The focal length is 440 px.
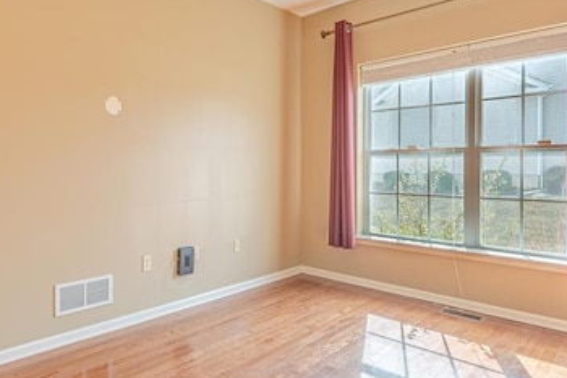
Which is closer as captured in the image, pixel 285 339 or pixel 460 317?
pixel 285 339

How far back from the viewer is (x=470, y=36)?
384 centimetres

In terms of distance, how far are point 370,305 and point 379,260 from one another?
60 cm

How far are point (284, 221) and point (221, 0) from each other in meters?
2.21

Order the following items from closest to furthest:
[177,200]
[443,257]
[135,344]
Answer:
[135,344] < [177,200] < [443,257]

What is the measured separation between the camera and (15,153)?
2.33 metres

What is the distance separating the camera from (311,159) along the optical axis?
188 inches

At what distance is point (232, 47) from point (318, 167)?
59.8 inches

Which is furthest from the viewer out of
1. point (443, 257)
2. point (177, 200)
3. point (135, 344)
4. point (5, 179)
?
point (443, 257)

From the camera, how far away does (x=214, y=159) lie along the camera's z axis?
12.4 ft

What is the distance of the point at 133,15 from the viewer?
9.94ft

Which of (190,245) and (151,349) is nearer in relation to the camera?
(151,349)

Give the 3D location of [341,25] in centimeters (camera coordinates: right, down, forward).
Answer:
(49, -152, 433)

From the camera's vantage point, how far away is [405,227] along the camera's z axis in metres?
4.32

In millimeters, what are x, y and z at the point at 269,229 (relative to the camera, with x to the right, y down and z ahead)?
(-170, 407, 4467)

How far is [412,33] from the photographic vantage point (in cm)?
412

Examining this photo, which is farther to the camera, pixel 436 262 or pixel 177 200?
pixel 436 262

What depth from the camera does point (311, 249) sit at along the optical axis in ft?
15.8

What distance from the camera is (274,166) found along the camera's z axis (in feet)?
14.8

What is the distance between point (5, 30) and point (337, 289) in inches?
136

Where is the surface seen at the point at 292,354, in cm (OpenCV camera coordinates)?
(3, 103, 279)

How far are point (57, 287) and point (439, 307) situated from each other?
3.01 metres

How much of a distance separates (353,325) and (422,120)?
193cm
